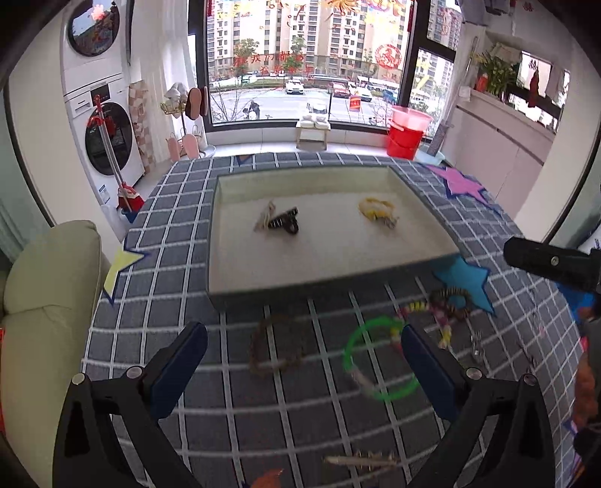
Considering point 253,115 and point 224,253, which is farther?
point 253,115

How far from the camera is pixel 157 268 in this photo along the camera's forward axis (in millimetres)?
237

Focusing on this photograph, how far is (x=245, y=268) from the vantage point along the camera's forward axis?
242 millimetres

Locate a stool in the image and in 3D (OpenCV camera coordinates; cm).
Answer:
(314,130), at (9.2, -102.8, 168.1)

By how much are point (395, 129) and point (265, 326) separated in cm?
196.5

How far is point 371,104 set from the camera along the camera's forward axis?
1.688 metres

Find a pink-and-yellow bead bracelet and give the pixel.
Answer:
(417,312)

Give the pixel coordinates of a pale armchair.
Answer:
(41, 300)

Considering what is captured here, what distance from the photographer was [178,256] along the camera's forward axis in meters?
0.251

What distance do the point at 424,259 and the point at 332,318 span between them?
0.373 feet

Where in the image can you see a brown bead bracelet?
(451, 297)

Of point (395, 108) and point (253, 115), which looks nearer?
point (395, 108)

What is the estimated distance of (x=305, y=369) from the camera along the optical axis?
178mm

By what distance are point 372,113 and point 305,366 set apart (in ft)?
7.222

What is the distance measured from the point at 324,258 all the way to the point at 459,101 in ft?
7.381

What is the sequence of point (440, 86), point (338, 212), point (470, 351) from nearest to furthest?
1. point (470, 351)
2. point (338, 212)
3. point (440, 86)

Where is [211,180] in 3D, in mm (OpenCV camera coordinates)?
(-159, -133, 366)

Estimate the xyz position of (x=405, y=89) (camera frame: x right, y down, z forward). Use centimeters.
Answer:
(90.8, -148.9, 151.1)

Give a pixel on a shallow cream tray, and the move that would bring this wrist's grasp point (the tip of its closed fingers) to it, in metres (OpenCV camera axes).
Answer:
(327, 283), offset (0.022, -0.010, 0.075)

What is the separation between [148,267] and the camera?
23.7 centimetres

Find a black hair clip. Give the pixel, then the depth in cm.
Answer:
[284,223], 27.5 cm

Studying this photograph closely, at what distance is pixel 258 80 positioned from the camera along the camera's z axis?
1492 mm

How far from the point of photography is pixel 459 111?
1.407 metres
